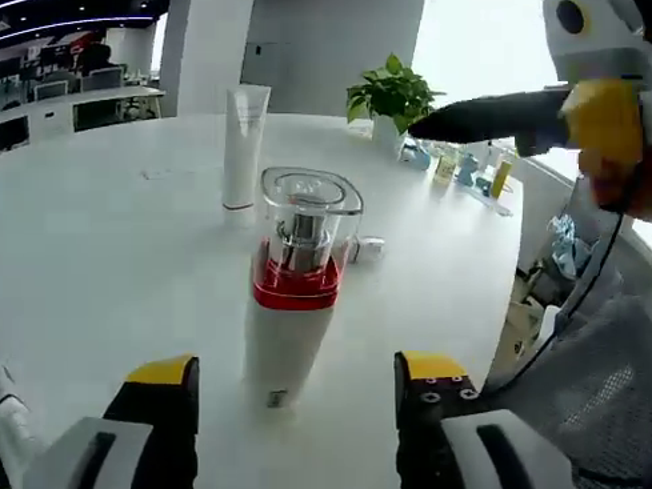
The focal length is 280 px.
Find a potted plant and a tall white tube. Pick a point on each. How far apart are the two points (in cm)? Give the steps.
Potted plant: pixel (394, 97), depth ≈ 91.4 cm
Tall white tube: pixel (248, 99), depth ≈ 29.3 cm
Difference across the image ≈ 54.2 cm
Depth difference = 91.4 - 29.3 = 62.1 cm
Straight-line distance = √(difference across the image² + depth difference²) = √(54.2² + 62.1²) = 82.4 cm
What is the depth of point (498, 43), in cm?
145.0
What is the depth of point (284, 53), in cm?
288.8
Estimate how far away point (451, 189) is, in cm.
73.3
